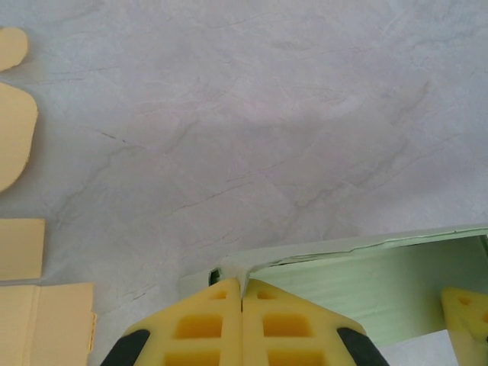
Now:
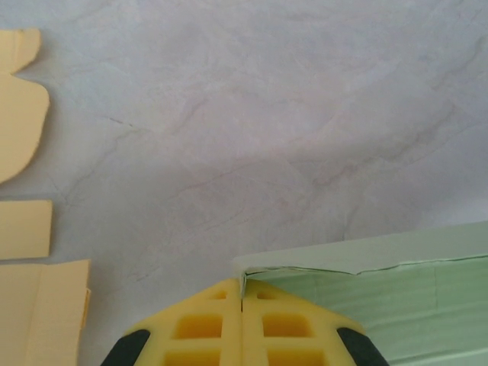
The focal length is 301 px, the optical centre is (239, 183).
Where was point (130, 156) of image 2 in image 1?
[123, 173]
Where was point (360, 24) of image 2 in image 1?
[334, 58]
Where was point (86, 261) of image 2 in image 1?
[90, 285]
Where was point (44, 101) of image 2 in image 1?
[32, 111]
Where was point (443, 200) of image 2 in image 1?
[397, 222]
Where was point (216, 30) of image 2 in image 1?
[207, 49]
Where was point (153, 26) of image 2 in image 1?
[144, 38]
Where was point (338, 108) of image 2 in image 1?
[315, 136]
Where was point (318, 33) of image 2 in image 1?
[299, 63]
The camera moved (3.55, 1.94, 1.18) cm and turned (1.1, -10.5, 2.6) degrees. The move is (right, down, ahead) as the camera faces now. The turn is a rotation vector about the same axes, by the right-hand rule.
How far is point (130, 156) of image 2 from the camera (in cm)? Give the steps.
In image 1: (123, 173)
Lens distortion: small
With the camera's turn undone = (123, 173) rotated by (-1.1, 10.5, -2.6) degrees = (183, 183)
Parallax in x = 183 - 130 = 53 px
Pixels from centre = 183 - 239 = -56 px
Depth = (focal length · move right - pixels from centre · move ahead) / parallax = (301 · 3.55 - (-56) · 1.18) / 53 = (1068.55 - (-66.08)) / 53 = 1134.63 / 53 = 21.4 cm
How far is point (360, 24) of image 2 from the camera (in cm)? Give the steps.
In image 1: (334, 58)
Lens distortion: small
With the camera's turn undone = (334, 58) rotated by (-1.1, 10.5, -2.6) degrees = (392, 50)
Parallax in x = 392 - 360 = 32 px
Pixels from centre = 392 - 239 = 153 px
Depth = (focal length · move right - pixels from centre · move ahead) / parallax = (301 · 3.55 - 153 · 1.18) / 32 = (1068.55 - 180.54) / 32 = 888.01 / 32 = 27.8 cm
